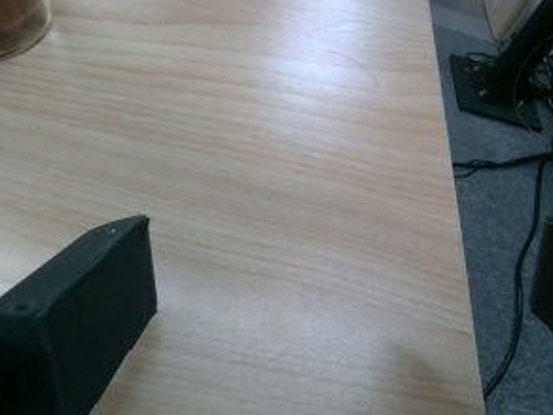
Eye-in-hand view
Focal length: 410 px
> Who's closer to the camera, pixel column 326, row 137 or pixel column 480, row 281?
pixel column 326, row 137
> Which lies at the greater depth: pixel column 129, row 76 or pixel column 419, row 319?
pixel column 129, row 76
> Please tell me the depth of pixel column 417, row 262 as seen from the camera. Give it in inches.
5.1
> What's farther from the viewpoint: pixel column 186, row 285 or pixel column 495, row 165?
pixel column 495, row 165
